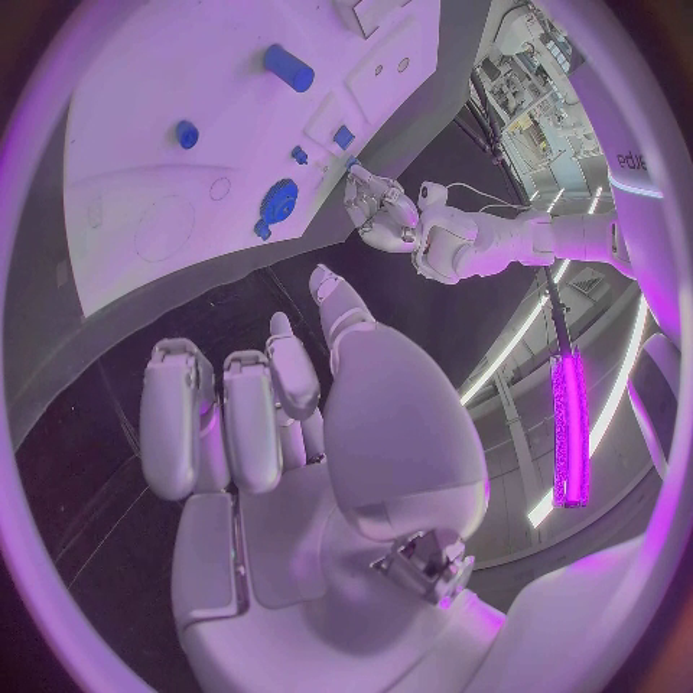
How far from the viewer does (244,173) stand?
0.16 metres

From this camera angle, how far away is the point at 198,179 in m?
0.12

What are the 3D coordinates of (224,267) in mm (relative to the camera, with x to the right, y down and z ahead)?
(-182, -99, 268)

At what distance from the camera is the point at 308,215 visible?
36.8 centimetres

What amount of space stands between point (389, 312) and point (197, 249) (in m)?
0.94

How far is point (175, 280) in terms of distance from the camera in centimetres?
18.8

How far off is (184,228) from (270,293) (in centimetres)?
85.4

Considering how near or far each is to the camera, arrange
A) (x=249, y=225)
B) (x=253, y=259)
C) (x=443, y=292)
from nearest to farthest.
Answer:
(x=249, y=225)
(x=253, y=259)
(x=443, y=292)

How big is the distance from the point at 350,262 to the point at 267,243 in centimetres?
69.3

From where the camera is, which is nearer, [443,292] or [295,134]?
[295,134]

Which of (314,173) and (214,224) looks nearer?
(214,224)

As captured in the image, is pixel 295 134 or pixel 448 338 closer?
pixel 295 134

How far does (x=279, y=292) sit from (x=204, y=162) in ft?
3.04

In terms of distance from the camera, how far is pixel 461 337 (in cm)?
100.3

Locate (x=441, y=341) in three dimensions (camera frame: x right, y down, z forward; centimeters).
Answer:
(58.9, -2.2, 104.0)

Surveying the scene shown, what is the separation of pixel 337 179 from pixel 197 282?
29.0 cm

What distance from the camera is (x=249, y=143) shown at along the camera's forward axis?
0.14 meters

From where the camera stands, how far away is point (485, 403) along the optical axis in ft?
7.39

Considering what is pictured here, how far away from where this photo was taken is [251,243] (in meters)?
0.28

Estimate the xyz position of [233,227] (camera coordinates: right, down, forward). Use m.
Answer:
(-0.138, -0.124, 0.214)

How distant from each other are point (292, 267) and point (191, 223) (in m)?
0.95

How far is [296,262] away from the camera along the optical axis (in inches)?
41.10

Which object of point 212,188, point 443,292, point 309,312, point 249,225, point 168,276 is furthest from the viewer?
point 309,312
